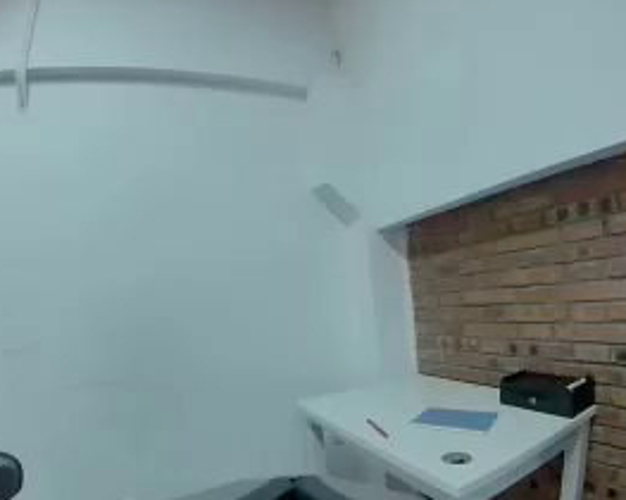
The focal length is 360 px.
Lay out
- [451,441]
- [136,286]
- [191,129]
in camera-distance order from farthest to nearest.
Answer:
[191,129] > [136,286] > [451,441]

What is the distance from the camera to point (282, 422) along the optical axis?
1.398 meters

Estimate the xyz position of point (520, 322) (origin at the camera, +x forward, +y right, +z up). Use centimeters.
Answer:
(108.6, 69.1, -22.4)

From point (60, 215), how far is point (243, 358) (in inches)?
35.24

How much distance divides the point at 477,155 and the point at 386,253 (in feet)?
2.047

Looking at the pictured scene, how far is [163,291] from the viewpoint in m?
1.295

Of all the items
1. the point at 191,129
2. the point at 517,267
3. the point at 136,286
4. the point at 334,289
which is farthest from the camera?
the point at 334,289

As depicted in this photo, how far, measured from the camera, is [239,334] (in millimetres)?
1391

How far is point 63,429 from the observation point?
104.2 cm

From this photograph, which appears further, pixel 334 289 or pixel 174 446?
pixel 334 289

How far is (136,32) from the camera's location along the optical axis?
137.0cm

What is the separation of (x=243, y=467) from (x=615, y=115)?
5.553 ft

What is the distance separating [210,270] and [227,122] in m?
0.649

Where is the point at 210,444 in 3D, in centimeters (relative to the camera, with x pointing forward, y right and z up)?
(125.9, -41.0, -76.0)

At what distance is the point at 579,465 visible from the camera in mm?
785

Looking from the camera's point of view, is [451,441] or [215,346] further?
[215,346]

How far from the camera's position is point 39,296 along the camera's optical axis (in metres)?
1.099

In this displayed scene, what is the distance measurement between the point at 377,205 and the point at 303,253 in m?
0.382

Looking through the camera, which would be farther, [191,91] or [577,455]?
[191,91]

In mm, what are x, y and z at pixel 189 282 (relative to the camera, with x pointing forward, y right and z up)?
(1342, -478, -117)

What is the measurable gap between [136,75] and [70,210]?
2.078 ft

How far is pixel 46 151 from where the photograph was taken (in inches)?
46.87

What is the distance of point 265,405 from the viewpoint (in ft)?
4.532
